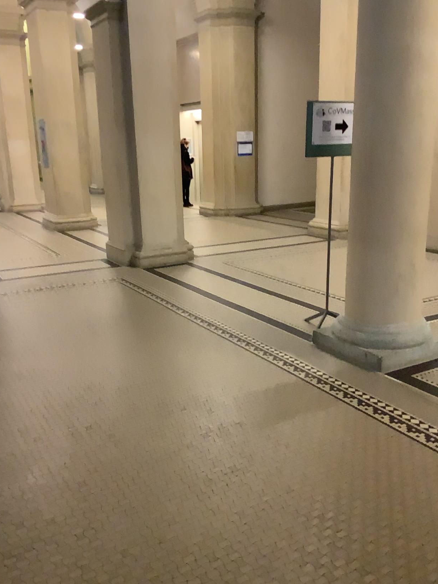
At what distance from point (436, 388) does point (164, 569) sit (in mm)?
2160

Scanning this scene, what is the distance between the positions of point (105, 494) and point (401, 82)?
298 cm

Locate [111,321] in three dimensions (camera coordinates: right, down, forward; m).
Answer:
(-0.92, 0.26, 4.85)

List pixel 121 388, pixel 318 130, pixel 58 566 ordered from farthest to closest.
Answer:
pixel 318 130 > pixel 121 388 > pixel 58 566

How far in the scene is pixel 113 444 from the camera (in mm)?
2978

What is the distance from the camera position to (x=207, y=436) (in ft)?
10.0

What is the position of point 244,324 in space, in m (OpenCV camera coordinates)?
(0.21, 0.27, 4.73)

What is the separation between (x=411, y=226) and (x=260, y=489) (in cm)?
215

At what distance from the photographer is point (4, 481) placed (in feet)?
8.74

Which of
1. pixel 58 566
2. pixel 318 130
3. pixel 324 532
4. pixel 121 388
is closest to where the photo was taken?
pixel 58 566

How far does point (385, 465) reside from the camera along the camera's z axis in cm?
272

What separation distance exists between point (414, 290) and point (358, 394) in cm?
95

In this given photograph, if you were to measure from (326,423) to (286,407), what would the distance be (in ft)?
0.95

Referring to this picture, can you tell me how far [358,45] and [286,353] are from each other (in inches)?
84.7

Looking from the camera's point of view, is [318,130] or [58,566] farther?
[318,130]

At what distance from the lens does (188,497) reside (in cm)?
252

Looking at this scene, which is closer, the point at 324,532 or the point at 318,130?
the point at 324,532

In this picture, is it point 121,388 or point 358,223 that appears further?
point 358,223

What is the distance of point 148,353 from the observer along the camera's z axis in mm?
4186

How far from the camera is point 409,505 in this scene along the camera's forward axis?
7.92ft

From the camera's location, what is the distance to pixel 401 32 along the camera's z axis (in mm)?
3536

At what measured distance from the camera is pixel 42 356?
4.19 m

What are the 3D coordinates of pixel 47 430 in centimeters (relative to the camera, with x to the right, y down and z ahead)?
(-95, 77, 314)
